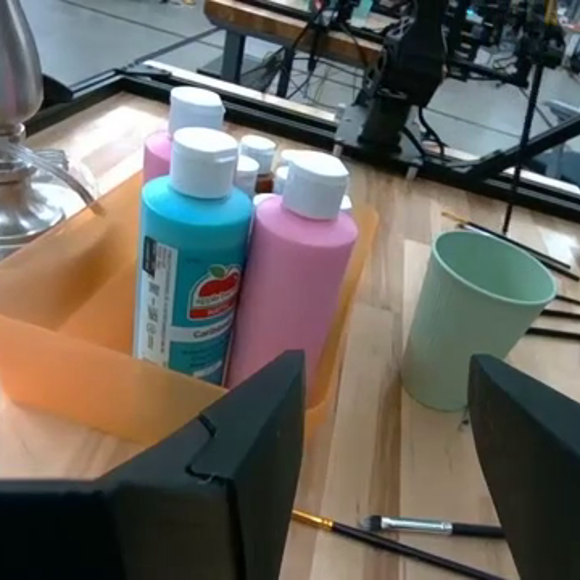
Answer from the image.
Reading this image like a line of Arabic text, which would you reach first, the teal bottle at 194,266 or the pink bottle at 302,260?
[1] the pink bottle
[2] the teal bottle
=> [1] the pink bottle
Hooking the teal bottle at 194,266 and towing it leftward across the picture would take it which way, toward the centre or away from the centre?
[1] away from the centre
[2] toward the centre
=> [1] away from the centre
